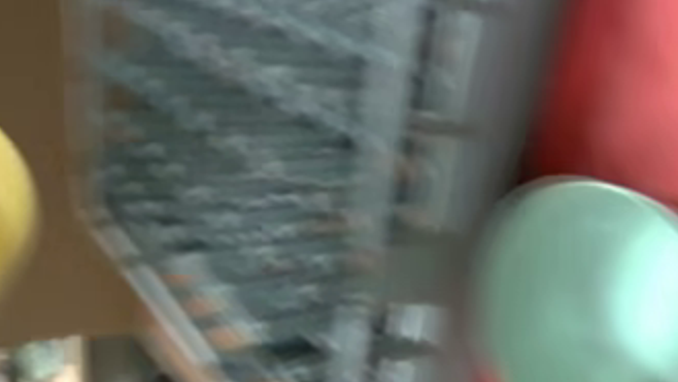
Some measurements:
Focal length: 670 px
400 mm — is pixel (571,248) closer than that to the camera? yep
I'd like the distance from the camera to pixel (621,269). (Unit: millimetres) Pixel (621,269) appears at a camera distance of 291 mm.
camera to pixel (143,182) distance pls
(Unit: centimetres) The depth of pixel (143,182) is 63.6 cm.
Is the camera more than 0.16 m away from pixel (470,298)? yep
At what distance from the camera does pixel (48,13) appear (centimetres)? The estimated depth of pixel (48,13) from the camera is 75.1 cm.
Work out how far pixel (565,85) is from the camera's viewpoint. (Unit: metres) The estimated depth of pixel (565,85) from the camera is 0.303 m.
